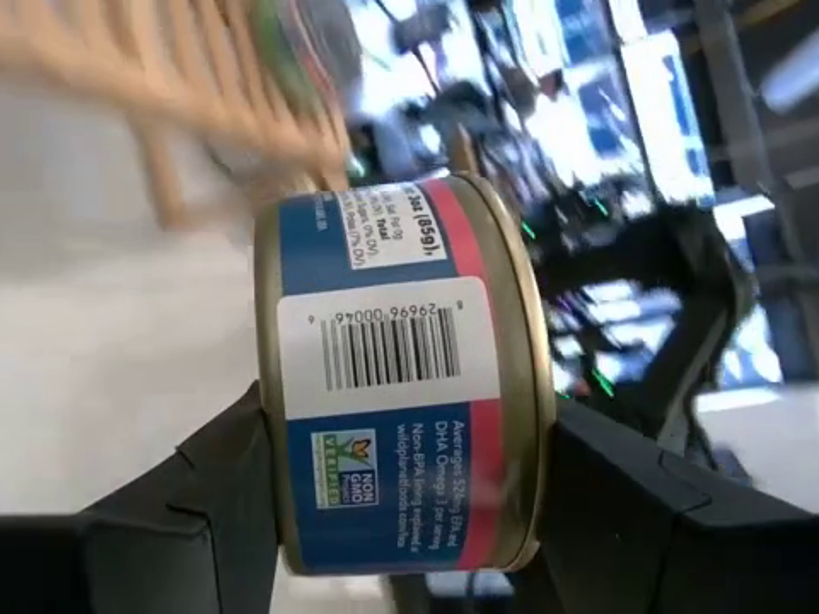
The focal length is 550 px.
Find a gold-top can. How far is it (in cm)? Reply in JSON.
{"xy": [398, 370], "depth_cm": 8.3}
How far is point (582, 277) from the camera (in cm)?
55.3
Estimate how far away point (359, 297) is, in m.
0.09
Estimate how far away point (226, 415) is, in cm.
8.5
